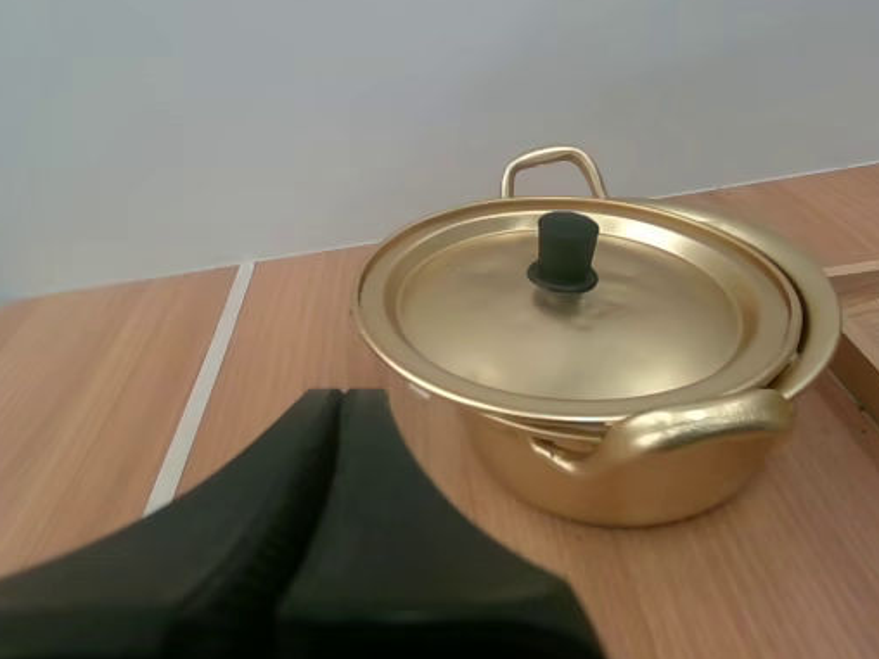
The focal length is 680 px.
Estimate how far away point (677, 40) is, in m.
0.427
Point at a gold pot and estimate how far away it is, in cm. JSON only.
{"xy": [615, 357], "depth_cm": 23.2}
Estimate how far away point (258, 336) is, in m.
0.415
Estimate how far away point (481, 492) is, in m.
0.284
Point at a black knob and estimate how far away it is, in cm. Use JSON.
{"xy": [566, 253], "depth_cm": 25.6}
